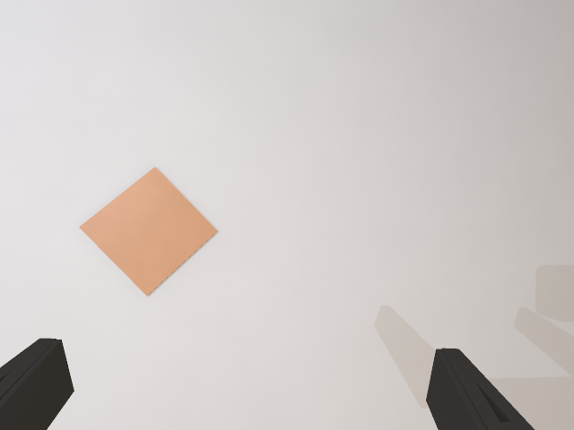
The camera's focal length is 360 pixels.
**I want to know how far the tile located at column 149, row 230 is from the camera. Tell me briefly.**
About 29.4 centimeters.

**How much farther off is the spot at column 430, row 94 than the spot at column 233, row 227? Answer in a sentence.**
The spot at column 430, row 94 is farther by 7.6 centimeters.

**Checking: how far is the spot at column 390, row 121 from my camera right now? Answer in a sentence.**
It's 37.1 centimeters away.

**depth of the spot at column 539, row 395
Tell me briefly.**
Roughly 35.4 centimeters from the viewpoint.

